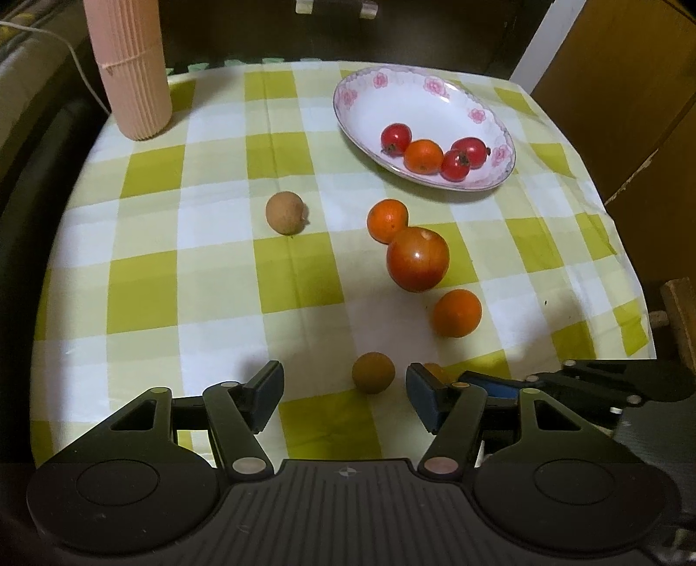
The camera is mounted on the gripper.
Operator: From this vantage point, how far off is the tall ribbed pink cup?
Robot: 0.164 m or so.
Operator: Quick one: depth of the white flowered plate?
Robot: The camera is 0.292 m from the white flowered plate.
Operator: Give a pixel on the large red tomato, and its distance along the optical axis in metres.
Robot: [417, 258], 0.203 m
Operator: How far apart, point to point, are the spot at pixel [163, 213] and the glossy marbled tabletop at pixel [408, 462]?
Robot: This photo doesn't show any glossy marbled tabletop.
